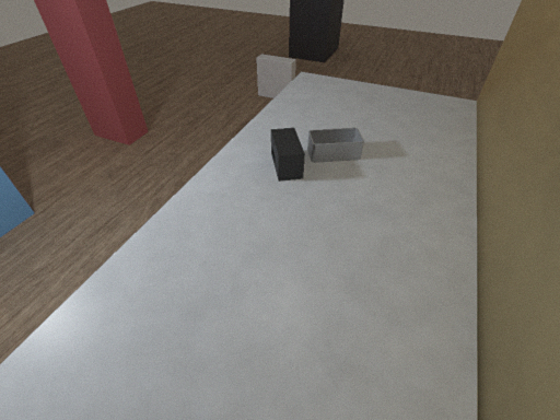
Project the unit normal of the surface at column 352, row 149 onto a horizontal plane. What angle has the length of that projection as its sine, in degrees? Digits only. 90
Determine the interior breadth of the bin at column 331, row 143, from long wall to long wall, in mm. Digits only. 75
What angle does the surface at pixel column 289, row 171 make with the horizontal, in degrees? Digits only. 90
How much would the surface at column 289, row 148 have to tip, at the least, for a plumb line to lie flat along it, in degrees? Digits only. 90
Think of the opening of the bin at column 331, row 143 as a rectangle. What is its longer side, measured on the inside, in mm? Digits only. 143
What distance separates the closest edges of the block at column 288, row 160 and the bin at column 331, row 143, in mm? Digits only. 41
